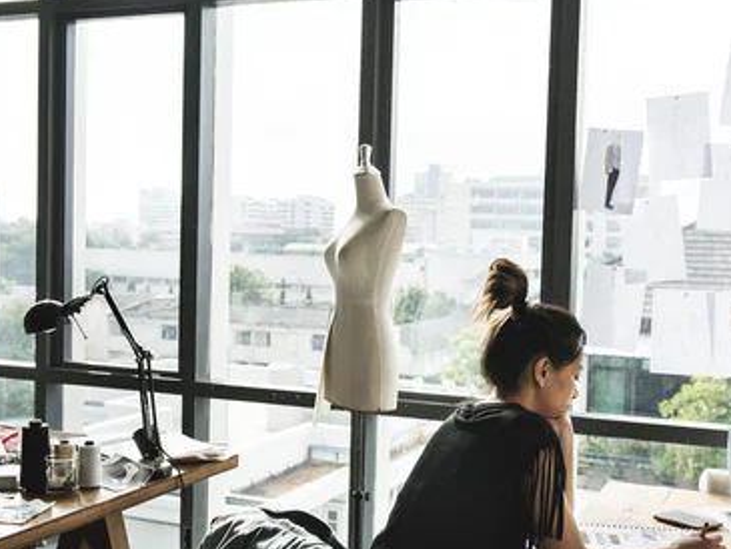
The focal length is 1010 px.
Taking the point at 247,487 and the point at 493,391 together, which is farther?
the point at 247,487

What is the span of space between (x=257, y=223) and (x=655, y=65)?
5.29 feet

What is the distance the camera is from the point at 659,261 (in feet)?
10.9

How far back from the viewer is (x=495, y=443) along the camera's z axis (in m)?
1.93

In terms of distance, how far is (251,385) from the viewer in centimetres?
395

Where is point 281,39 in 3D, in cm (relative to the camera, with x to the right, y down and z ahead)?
(-33, -92, 396)

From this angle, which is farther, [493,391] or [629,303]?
[629,303]

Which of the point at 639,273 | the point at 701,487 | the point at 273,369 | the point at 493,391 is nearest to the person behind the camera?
the point at 493,391

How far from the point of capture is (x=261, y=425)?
397cm

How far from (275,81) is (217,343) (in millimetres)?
1073

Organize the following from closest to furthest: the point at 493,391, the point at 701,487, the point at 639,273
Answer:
the point at 493,391
the point at 701,487
the point at 639,273

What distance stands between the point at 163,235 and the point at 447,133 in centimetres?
128

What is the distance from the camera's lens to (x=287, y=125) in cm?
395

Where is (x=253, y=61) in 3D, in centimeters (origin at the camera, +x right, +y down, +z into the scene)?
(-45, -85, 401)

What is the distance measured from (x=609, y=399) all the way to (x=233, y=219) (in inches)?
64.6

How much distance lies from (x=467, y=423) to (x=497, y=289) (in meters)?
0.39

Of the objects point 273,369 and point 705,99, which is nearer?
point 705,99

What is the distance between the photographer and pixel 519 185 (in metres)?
3.55

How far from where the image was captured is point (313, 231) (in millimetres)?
3923

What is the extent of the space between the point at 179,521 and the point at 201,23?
6.59 ft

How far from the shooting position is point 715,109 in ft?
10.7

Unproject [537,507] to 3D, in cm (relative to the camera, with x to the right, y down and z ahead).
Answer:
(32, 44, 188)

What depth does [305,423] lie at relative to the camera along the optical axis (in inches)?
153
